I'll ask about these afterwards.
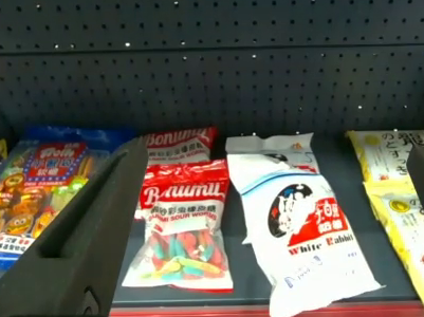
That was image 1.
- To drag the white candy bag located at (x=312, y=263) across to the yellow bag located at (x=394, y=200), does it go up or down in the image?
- up
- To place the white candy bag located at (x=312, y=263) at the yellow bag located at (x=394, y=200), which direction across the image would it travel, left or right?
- right
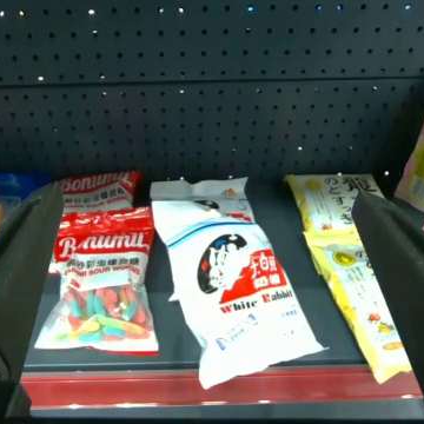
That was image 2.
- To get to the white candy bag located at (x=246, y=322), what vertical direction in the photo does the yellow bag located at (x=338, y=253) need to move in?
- down
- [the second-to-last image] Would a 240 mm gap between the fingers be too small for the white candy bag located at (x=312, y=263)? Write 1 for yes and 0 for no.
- 0
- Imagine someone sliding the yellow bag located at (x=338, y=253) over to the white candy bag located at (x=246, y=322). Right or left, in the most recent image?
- left
